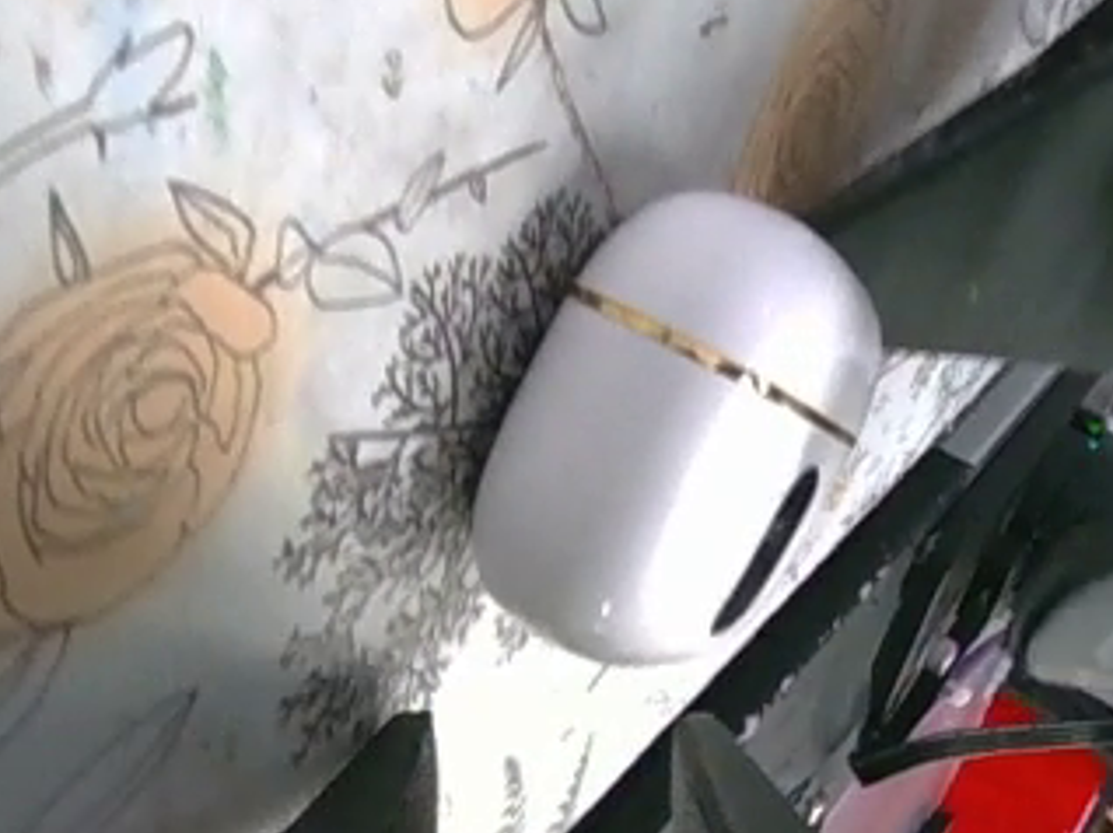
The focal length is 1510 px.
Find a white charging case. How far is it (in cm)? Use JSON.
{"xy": [670, 446], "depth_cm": 12.7}
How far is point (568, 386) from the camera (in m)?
0.13
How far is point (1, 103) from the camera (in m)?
0.07
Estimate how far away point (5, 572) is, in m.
0.09
